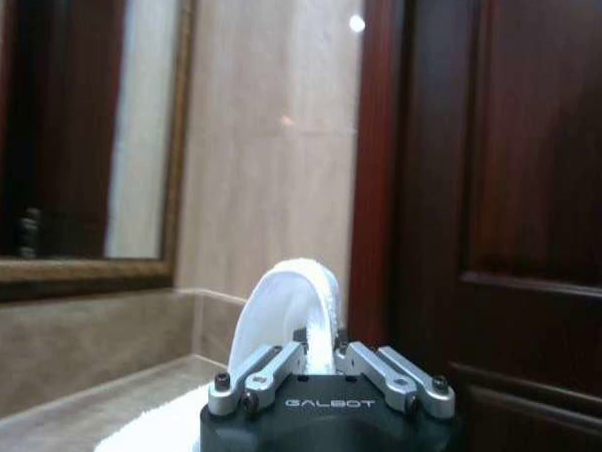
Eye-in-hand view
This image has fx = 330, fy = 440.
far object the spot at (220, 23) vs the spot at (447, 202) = spot at (220, 23)
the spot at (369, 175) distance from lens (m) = 0.641
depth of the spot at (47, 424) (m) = 0.463
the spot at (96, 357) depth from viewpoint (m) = 0.573
